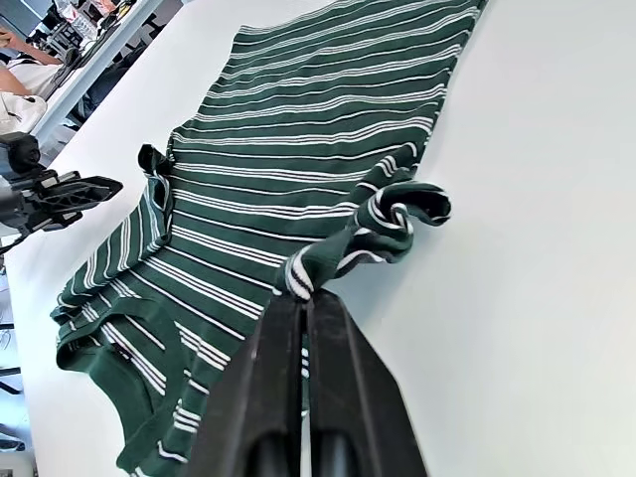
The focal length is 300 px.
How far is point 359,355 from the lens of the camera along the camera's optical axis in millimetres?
66

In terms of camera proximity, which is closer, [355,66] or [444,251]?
[444,251]

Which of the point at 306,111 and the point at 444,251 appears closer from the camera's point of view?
the point at 444,251

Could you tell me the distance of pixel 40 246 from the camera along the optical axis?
0.460 meters

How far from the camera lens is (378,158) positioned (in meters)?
0.194

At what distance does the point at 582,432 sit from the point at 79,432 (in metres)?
0.305

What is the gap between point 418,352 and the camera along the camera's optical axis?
0.455ft

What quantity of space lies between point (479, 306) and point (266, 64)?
34.2 centimetres

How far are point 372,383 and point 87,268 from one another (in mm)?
360

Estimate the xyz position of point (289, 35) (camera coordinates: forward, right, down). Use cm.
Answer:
(34.3, -3.0, -25.5)

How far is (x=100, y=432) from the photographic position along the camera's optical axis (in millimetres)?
210

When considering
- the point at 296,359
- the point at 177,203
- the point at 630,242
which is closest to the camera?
the point at 296,359

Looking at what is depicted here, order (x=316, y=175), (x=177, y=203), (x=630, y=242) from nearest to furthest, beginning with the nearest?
(x=630, y=242) < (x=316, y=175) < (x=177, y=203)

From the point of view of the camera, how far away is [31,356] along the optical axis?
12.72 inches

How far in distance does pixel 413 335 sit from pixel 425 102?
15.0cm

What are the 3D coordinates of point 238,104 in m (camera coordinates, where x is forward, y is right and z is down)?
(0.334, -0.086, -0.171)

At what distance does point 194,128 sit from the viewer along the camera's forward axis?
358 mm

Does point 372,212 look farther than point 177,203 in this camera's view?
No

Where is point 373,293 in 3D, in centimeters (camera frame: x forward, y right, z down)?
(16.2, 3.1, 1.8)

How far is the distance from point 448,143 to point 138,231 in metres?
0.287

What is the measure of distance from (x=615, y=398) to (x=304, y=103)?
0.271 meters

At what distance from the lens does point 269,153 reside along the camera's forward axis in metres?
0.259

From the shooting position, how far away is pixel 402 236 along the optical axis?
0.419 ft
